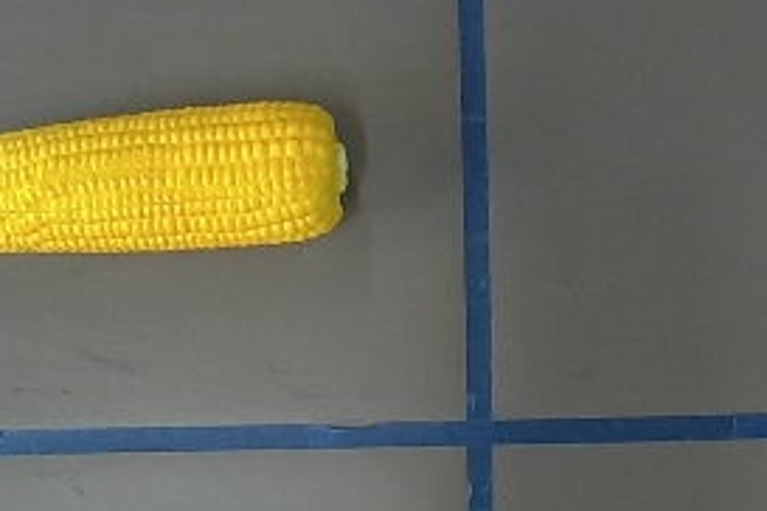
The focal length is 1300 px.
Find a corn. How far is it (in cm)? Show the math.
Location: (203, 178)
Edge pixels: (94, 122), (105, 250)
Apparent span = √((105 − 94)² + (250 − 122)²) = 128 px
Real span ≈ 4.6 cm
Depth = focal length × real span ÷ apparent span = 1300 × 4.6 ÷ 128 = 46.7 cm
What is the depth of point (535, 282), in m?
0.502
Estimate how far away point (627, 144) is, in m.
0.498
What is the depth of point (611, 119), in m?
0.498
